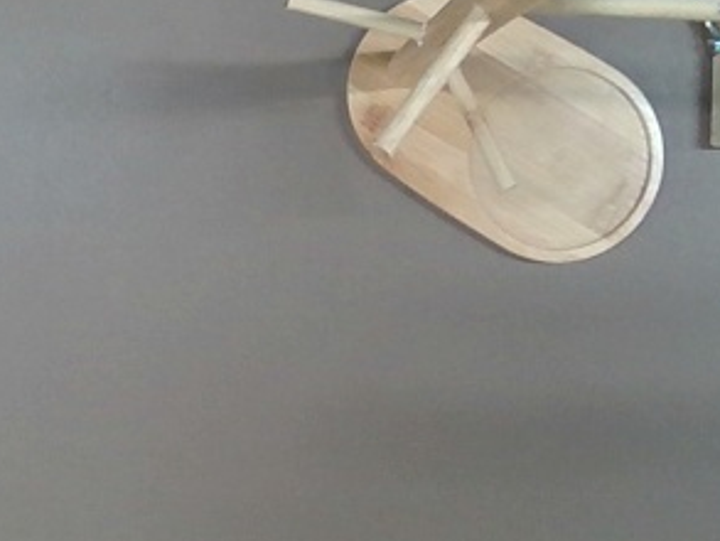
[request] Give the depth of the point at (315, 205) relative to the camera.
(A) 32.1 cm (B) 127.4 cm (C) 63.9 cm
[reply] C
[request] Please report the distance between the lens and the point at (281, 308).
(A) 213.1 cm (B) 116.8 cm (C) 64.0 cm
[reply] C
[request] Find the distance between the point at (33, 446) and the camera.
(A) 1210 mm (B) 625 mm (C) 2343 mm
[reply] B
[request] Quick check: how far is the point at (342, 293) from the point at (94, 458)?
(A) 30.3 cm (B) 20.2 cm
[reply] B
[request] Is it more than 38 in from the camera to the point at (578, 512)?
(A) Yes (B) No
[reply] B
